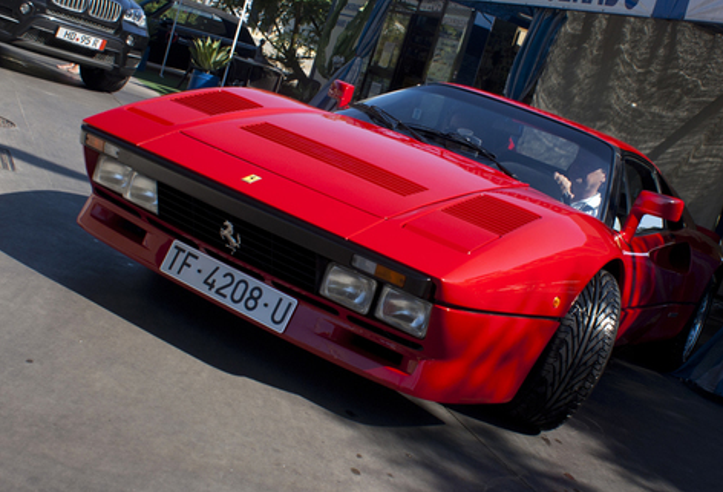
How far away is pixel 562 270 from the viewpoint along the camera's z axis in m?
2.80

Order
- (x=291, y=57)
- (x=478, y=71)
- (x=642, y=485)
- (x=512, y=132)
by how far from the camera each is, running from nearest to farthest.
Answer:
1. (x=642, y=485)
2. (x=512, y=132)
3. (x=478, y=71)
4. (x=291, y=57)

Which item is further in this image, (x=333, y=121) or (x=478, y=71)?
(x=478, y=71)

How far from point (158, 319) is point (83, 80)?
742 cm

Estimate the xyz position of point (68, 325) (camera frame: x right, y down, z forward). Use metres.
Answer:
(-0.99, 0.27, 2.82)

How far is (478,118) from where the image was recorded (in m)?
3.96

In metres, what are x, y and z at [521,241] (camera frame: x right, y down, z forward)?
(0.54, -0.02, 2.71)

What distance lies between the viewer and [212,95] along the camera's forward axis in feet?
11.9

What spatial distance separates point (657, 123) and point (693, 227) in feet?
15.1

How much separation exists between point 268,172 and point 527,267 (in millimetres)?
937

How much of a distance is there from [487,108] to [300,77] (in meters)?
14.9

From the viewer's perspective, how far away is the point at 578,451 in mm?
3201

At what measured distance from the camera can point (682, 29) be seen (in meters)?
8.99

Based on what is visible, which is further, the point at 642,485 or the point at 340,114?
the point at 340,114

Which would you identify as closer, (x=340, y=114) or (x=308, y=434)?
(x=308, y=434)

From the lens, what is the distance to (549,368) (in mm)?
2927

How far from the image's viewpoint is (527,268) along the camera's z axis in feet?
8.70

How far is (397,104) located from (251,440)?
7.05 ft

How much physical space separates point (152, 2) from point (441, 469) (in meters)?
15.0

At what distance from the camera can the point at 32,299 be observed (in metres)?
2.96

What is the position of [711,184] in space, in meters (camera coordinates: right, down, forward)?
(3.92, -0.68, 8.84)

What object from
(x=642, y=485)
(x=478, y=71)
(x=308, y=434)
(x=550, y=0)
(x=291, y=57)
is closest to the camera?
(x=308, y=434)

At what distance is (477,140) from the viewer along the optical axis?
3784 millimetres
